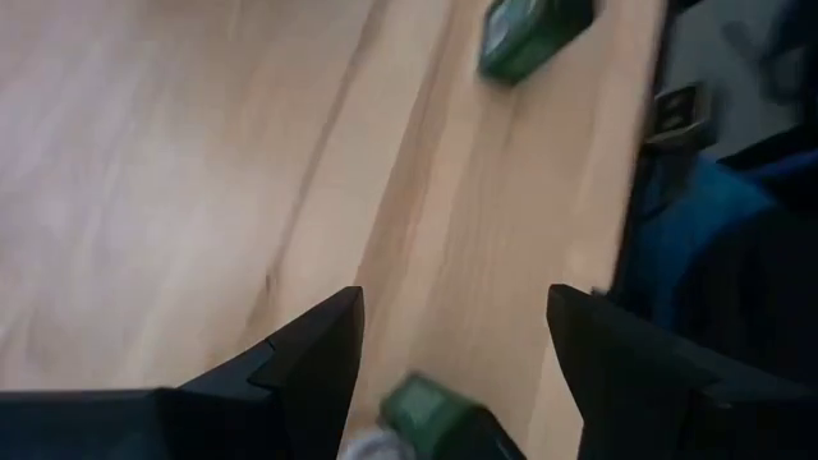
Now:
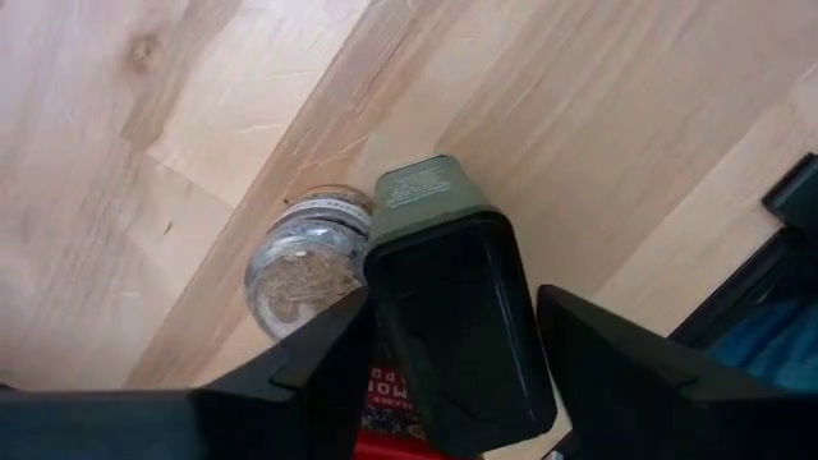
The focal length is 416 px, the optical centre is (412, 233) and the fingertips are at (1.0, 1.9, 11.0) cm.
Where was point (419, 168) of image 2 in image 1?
[411, 389]
